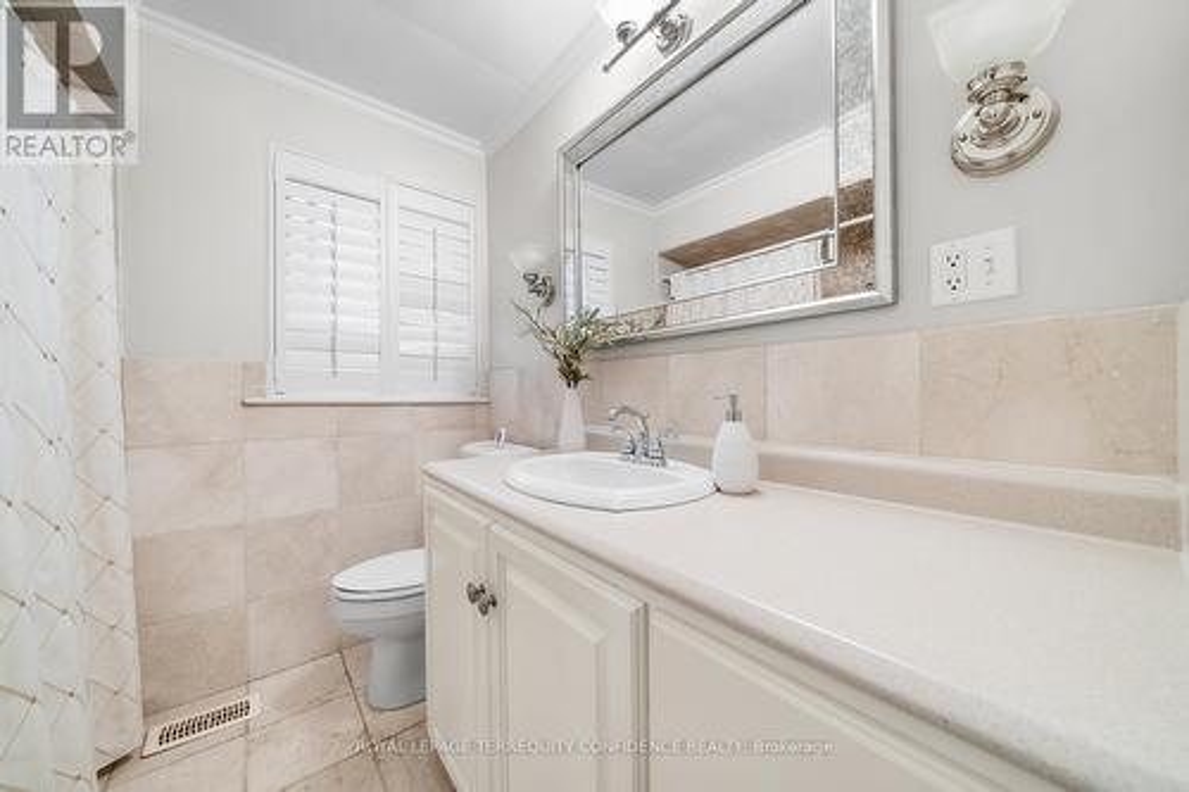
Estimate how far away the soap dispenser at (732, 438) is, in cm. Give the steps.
Opposite edges: (732, 394), (735, 495)
True size ≈ 18.8 cm
Size in the image = √((735 - 732)² + (495 - 394)²) = 101 px
Focal length ≈ 440 px
Distance = focal length · true size / size in the image = 440 · 18.8 / 101 = 81.9 cm
